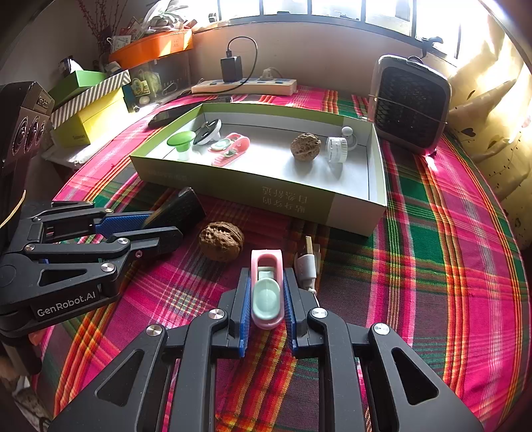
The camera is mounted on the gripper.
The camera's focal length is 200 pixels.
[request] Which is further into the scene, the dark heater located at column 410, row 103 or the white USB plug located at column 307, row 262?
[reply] The dark heater
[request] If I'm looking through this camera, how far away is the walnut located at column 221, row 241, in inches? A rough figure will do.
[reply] About 5 in
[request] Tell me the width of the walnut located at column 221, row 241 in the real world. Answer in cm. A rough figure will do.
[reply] About 3 cm
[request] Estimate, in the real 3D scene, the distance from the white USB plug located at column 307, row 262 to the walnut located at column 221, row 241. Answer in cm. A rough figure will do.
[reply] About 5 cm
